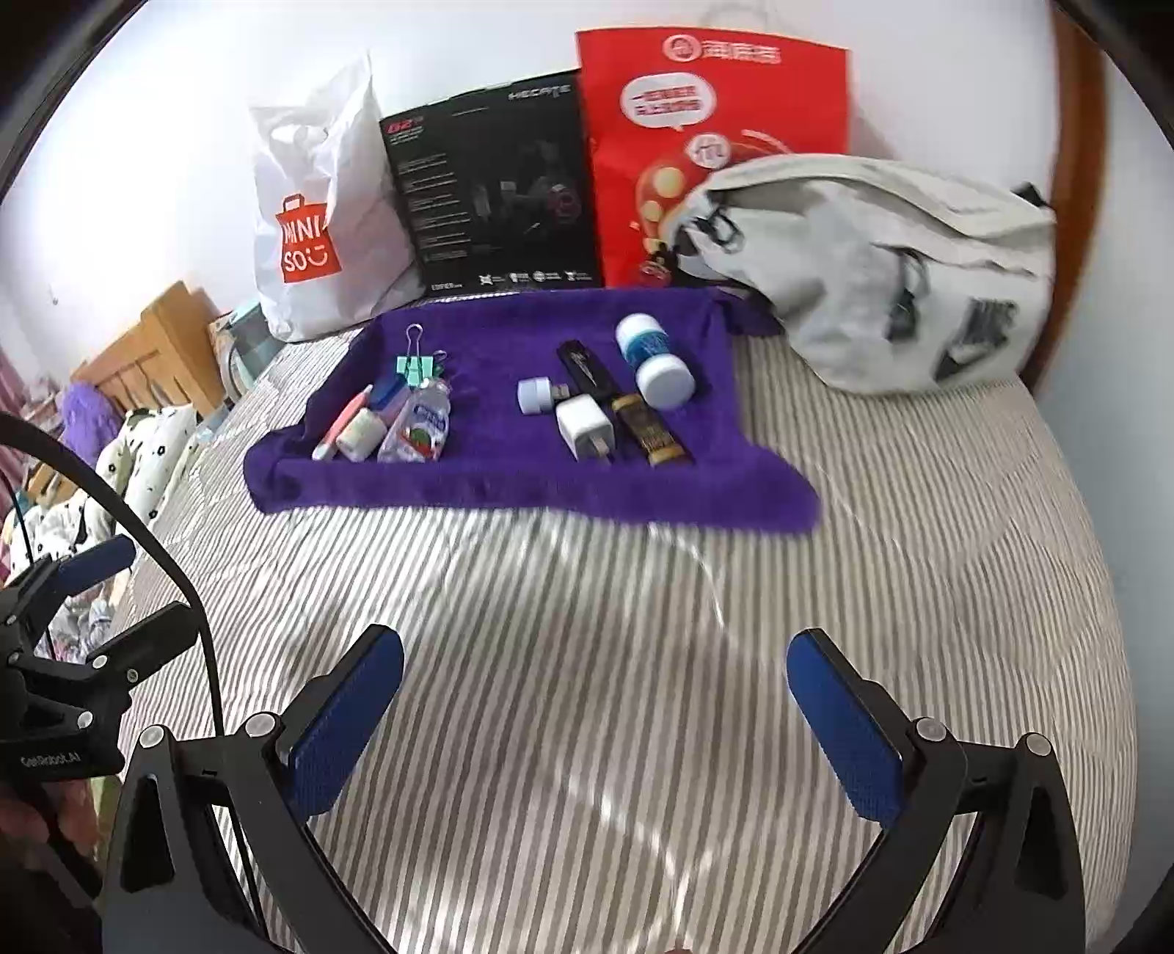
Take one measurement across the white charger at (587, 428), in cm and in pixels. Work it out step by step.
Real size: about 2.9 cm
Opposite edges: (564, 440), (607, 418)
Apparent size = sqrt((607 - 564)^2 + (440 - 418)^2) = 48 px
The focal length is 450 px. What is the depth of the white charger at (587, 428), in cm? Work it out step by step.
Depth = focal length * real size / apparent size = 450 * 2.9 / 48 = 27.2 cm
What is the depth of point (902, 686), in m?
0.177
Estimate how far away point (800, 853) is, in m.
0.139
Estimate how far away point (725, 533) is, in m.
0.245
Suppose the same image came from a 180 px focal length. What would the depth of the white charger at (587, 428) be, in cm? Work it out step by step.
Depth = focal length * real size / apparent size = 180 * 2.9 / 48 = 10.9 cm
